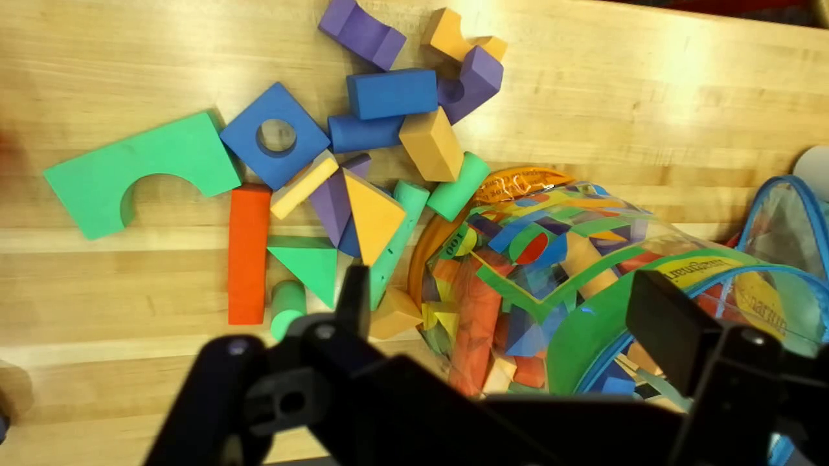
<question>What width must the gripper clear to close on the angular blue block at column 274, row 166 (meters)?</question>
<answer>0.075 meters</answer>
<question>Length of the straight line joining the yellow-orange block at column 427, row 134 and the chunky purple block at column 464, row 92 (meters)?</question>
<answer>0.057 meters</answer>
